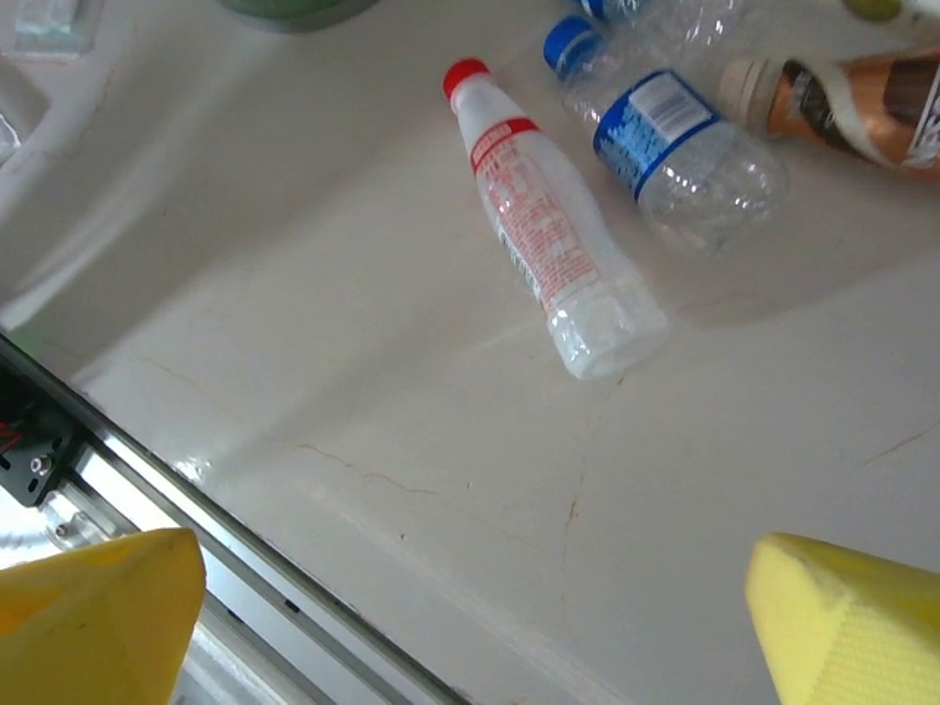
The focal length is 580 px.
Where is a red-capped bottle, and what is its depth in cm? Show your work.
Pixel: (545, 235)
Opposite edges: (500, 239), (587, 188)
Size in the image = √((587 - 500)² + (239 - 188)²) = 101 px
Actual size ≈ 5.1 cm
Distance from the camera = focal length · actual size / size in the image = 580 · 5.1 / 101 = 29.3 cm
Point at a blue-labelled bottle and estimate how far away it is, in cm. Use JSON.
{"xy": [677, 140], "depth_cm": 26.9}
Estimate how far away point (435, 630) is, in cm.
32.4
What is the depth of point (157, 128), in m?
0.439
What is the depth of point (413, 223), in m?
0.365
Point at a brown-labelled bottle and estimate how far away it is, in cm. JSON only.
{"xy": [859, 96], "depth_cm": 26.1}
